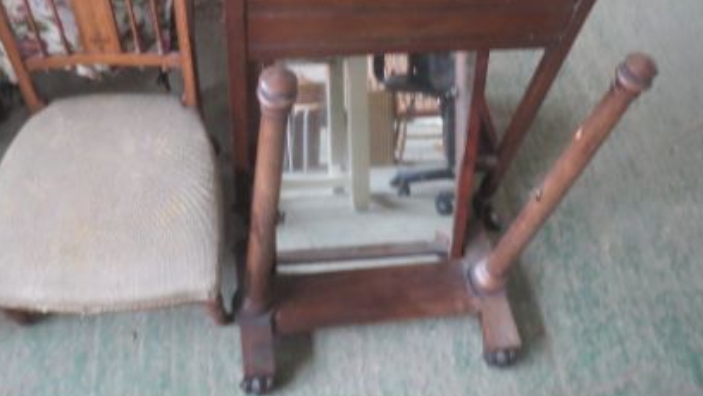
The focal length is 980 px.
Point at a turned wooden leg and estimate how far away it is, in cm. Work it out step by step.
Pixel: (266, 229)
Opposite edges: (252, 391), (276, 68)
Size in the image = √((276 - 252)² + (391 - 68)²) = 324 px
Real size ≈ 51.0 cm
Depth = focal length · real size / size in the image = 980 · 51.0 / 324 = 154.3 cm
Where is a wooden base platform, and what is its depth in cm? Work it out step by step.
Pixel: (376, 305)
Opposite edges: (238, 322), (503, 291)
Size in the image = √((503 - 238)² + (322 - 291)²) = 267 px
Real size ≈ 49.3 cm
Depth = focal length · real size / size in the image = 980 · 49.3 / 267 = 181.0 cm
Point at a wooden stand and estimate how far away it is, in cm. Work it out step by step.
Pixel: (404, 281)
Opposite edges: (238, 315), (655, 71)
Size in the image = √((655 - 238)² + (315 - 71)²) = 483 px
Real size ≈ 88.0 cm
Depth = focal length · real size / size in the image = 980 · 88.0 / 483 = 178.6 cm
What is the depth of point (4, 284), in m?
1.492
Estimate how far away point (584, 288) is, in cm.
192.3
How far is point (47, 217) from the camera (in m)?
1.544
